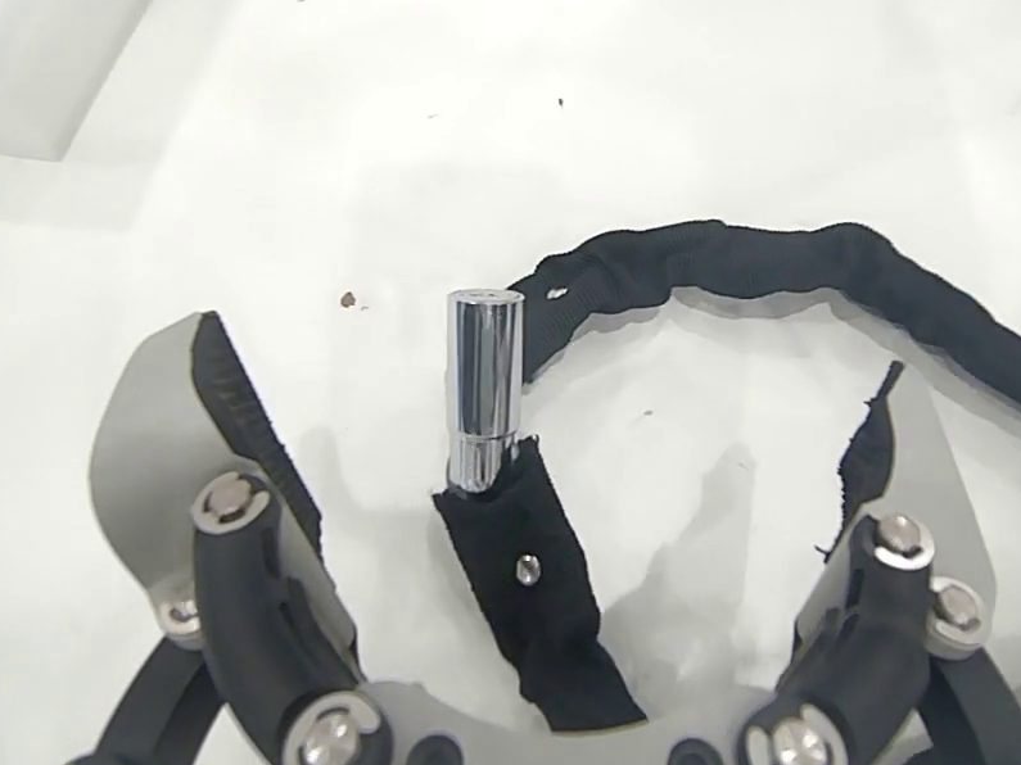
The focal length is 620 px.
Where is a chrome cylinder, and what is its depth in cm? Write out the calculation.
Location: (487, 317)
Endpoints: (482, 491), (486, 289)
Apparent size = √((486 − 482)² + (491 − 289)²) = 202 px
Physical size ≈ 5.1 cm
Distance from the camera = focal length × physical size / apparent size = 620 × 5.1 / 202 = 15.7 cm
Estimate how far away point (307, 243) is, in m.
0.194
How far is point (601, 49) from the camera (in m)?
0.237
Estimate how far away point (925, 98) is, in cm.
24.3
